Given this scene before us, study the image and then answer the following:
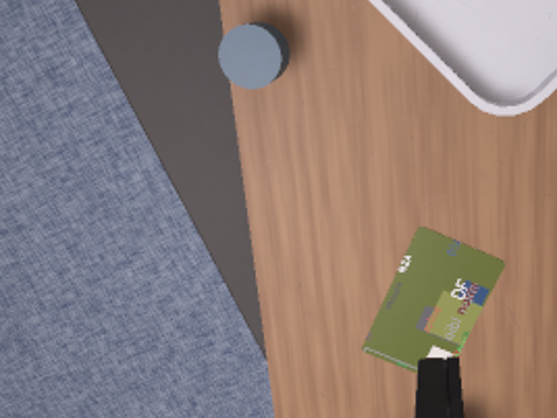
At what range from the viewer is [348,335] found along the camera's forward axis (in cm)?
42.2

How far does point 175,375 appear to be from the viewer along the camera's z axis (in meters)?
1.28

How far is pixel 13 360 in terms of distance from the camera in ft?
4.36

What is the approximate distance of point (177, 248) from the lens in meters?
1.20
